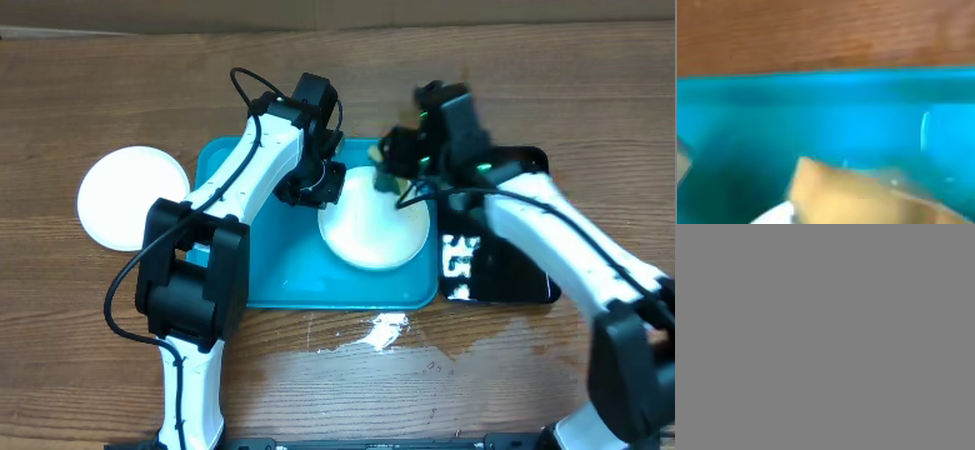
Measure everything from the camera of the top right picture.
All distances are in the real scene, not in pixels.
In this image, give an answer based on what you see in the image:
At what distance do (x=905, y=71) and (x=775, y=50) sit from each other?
0.094 m

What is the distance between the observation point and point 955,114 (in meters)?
0.215

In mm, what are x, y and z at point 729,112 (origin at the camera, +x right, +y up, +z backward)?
(-64, 0, -281)

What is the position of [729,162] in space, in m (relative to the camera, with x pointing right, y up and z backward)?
(-0.062, -0.032, -0.273)

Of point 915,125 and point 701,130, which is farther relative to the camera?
point 701,130

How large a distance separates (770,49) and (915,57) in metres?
0.096

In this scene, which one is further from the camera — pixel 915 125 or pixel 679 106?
pixel 679 106

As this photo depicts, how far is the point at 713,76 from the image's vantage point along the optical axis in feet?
0.968

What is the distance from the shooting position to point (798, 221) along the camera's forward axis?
0.198 metres

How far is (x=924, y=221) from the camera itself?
0.572 ft

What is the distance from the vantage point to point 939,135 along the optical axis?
21.7 centimetres

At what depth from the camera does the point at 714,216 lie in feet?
0.886

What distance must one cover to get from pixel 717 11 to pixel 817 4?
8.1 centimetres

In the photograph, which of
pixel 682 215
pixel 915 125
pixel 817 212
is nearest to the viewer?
pixel 817 212

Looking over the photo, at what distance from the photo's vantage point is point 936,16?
0.233 metres

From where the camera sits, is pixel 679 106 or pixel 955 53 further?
pixel 679 106

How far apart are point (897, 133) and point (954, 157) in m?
0.031

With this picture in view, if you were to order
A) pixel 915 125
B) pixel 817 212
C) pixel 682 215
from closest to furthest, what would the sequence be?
pixel 817 212 < pixel 915 125 < pixel 682 215

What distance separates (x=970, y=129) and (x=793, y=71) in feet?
0.366

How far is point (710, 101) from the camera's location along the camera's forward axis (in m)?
0.288

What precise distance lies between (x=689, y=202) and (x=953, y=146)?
17.3 centimetres

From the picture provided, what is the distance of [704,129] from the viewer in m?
0.288

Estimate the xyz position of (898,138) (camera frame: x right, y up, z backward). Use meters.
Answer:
(0.038, -0.014, -0.226)
